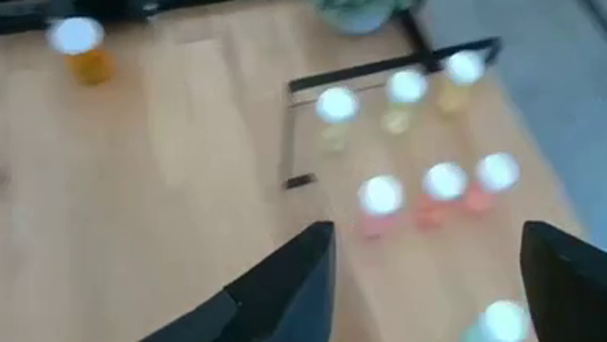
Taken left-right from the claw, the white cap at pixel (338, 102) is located 40mm to the left.
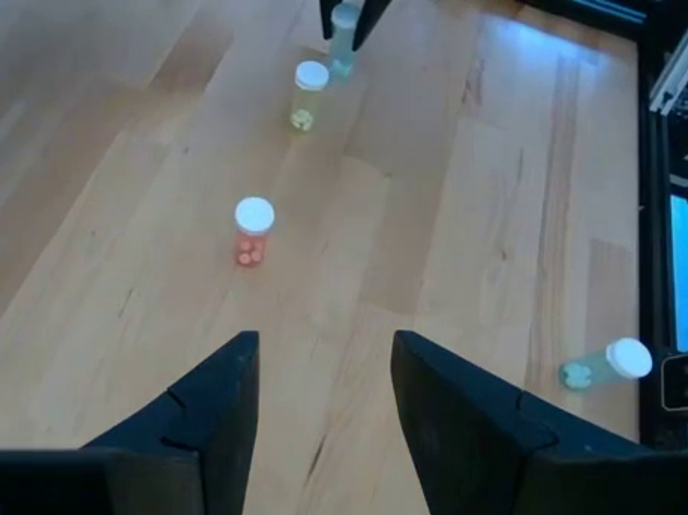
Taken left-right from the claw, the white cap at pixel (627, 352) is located 227mm to the right.
